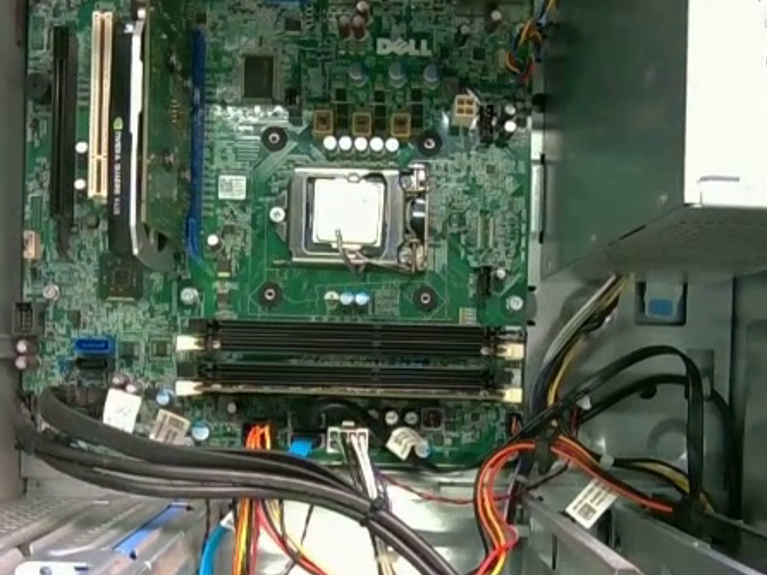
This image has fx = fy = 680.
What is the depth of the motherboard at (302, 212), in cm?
32.8
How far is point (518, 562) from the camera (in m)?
0.331
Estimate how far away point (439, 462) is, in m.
0.333
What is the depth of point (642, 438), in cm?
34.4
